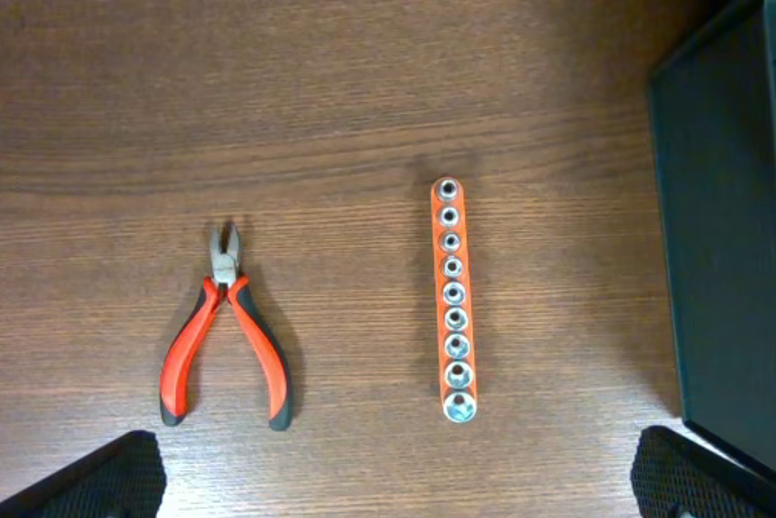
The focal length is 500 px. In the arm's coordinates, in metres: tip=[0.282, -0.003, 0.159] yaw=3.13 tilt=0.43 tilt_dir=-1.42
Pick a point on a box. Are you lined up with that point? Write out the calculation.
Box: pixel (772, 91)
Where the gripper would land: (422, 331)
Gap right in the picture: about 0.124 m
Gap up in the picture: about 0.098 m
Picture right, in the arm's axes = (cos(yaw), sin(yaw)) = (cos(3.13), sin(3.13)) = (-1.000, 0.012)
Picture up, in the arm's axes = (-sin(yaw), cos(yaw)) = (-0.012, -1.000)
Move = gap right * picture right + gap up * picture up = 0.124 * (-1.000, 0.012) + 0.098 * (-0.012, -1.000) = (-0.125, -0.097) m
New position = tip + move = (0.282, -0.003) + (-0.125, -0.097) = (0.157, -0.100) m
Length of the move = sqrt((-0.125)^2 + (-0.097)^2) = 0.158 m
Lined up (within 0.02 m)? 0.158 >= 0.02, so no
